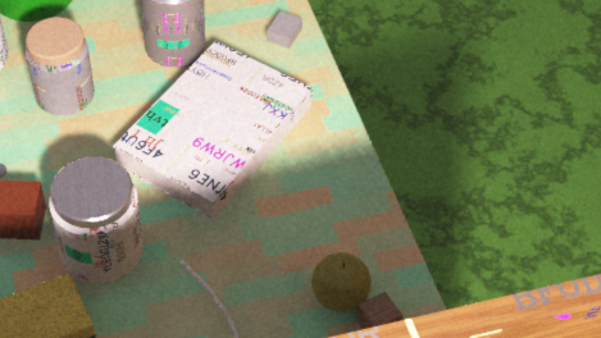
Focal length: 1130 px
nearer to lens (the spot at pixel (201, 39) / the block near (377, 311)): block near (377, 311)
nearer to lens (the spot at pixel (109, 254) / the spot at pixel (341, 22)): spot at pixel (109, 254)
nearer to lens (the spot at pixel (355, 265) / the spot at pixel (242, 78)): spot at pixel (355, 265)
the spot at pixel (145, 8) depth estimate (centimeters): 129
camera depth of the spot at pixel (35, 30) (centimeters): 124
